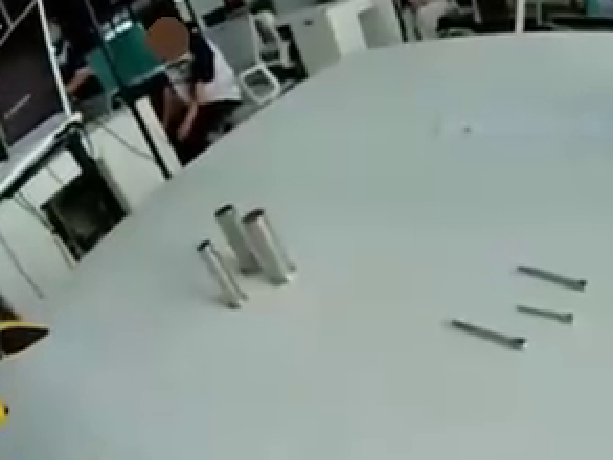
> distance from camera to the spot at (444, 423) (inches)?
Approximately 8 in.
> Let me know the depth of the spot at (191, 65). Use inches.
About 91 in from the camera.
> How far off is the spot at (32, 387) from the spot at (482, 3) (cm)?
Approximately 474 cm.
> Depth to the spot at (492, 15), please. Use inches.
Roughly 153 in from the viewpoint.
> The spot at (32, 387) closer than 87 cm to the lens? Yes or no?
yes
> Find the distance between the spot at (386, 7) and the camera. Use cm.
Estimated at 362 cm.
